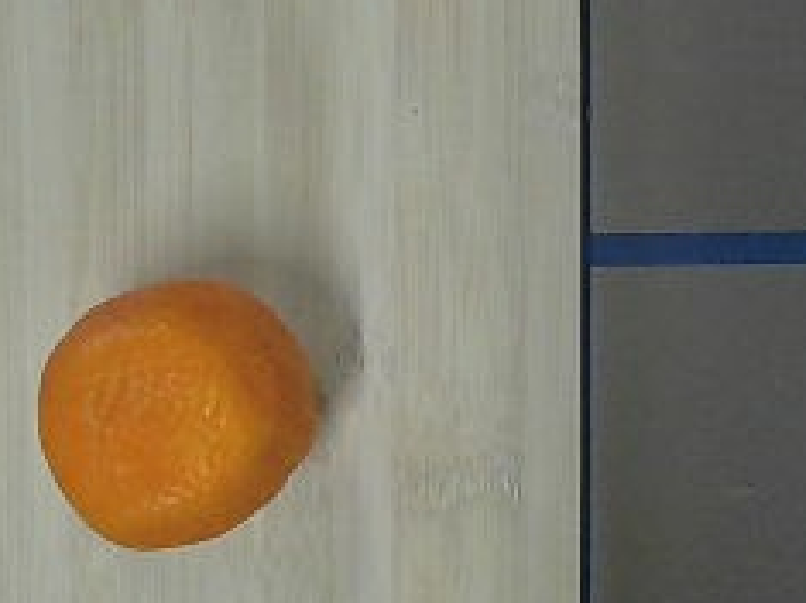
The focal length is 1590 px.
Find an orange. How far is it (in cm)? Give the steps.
Pixel: (180, 399)
Opposite edges: (52, 473), (301, 349)
Size in the image = sqrt((301 - 52)^2 + (473 - 349)^2) = 278 px
Physical size: about 7.4 cm
Depth = focal length * physical size / size in the image = 1590 * 7.4 / 278 = 42.3 cm
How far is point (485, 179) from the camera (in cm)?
46.5
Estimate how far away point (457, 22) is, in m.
0.463
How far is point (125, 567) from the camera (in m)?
0.472
